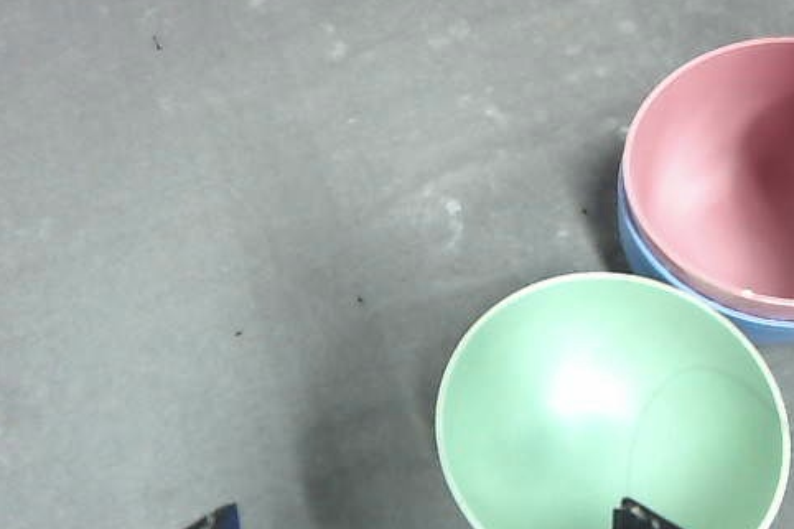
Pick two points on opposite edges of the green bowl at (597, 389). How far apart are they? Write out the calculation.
Actual span ≈ 14.6 cm
Edge pixels: (449, 484), (772, 375)
Apparent span = √((772 − 449)² + (484 − 375)²) = 341 px
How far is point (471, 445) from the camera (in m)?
0.35
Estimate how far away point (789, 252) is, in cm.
40.9
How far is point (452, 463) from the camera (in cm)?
32.4
